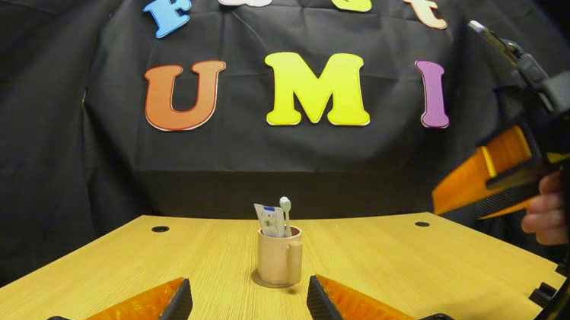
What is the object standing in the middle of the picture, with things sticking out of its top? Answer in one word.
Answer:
Mug
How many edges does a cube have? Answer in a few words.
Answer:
Twelve edges
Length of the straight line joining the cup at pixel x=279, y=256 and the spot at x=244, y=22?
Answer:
Just about 87.2 centimeters.
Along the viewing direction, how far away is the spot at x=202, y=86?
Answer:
74.5 centimeters, roughly.
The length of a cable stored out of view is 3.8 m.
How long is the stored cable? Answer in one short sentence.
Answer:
The stored cable is 3.8 m long.
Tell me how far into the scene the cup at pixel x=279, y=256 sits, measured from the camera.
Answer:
35.7 centimeters.
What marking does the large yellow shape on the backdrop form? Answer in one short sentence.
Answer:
It forms a capital letter M.
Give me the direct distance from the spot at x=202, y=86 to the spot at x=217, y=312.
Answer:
73.4 centimeters
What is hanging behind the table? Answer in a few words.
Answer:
A black cloth backdrop
